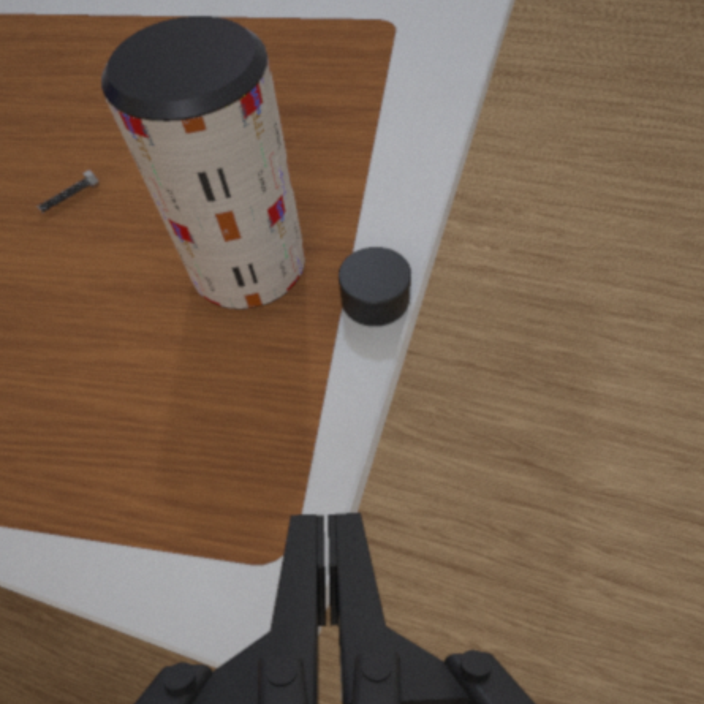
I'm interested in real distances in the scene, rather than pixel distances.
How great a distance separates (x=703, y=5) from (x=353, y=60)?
2238mm

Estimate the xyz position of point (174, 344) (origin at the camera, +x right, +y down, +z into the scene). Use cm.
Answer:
(-9.6, -0.4, 29.1)

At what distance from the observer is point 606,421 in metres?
1.16

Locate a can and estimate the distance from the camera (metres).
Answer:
(211, 154), 0.214 metres

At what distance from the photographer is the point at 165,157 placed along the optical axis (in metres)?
0.21

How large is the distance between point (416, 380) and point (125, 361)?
989mm

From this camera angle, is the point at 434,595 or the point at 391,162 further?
the point at 434,595

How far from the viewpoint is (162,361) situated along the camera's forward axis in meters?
0.28

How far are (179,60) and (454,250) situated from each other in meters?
1.28

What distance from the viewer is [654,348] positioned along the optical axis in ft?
4.09

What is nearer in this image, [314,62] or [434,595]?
[314,62]

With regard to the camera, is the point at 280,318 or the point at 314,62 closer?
the point at 280,318

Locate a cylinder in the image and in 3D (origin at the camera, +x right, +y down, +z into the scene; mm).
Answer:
[375,285], at (12, -34, 277)

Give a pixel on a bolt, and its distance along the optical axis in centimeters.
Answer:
(70, 192), 35.2 centimeters

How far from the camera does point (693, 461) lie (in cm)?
110.1

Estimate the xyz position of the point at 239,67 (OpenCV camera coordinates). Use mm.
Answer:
(-42, -107, 208)

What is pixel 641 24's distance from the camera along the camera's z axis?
195.2 cm

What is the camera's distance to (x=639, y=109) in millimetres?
1706

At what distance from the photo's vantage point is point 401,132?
376 millimetres

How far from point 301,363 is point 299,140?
17.9 cm
